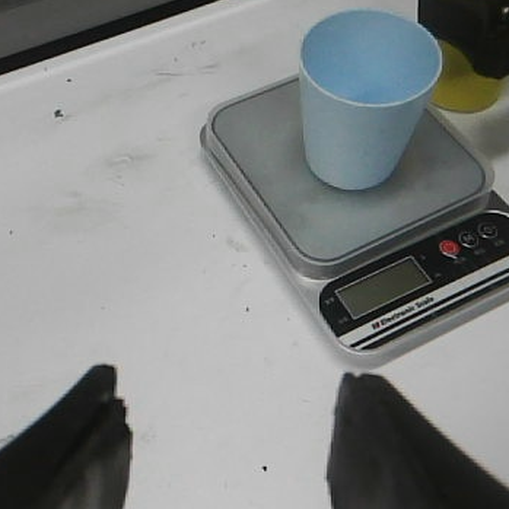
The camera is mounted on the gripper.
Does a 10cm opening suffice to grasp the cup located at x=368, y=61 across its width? yes
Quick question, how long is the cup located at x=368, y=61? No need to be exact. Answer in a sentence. Physically, the cup located at x=368, y=61 is about 10cm in length.
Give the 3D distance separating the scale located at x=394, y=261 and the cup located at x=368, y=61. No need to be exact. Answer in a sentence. The direct distance between the scale located at x=394, y=261 and the cup located at x=368, y=61 works out to 12cm.
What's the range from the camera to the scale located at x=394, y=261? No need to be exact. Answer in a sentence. The camera is separated from the scale located at x=394, y=261 by 42cm.
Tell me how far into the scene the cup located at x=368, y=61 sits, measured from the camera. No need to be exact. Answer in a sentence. The cup located at x=368, y=61 has a depth from the camera of 42cm.
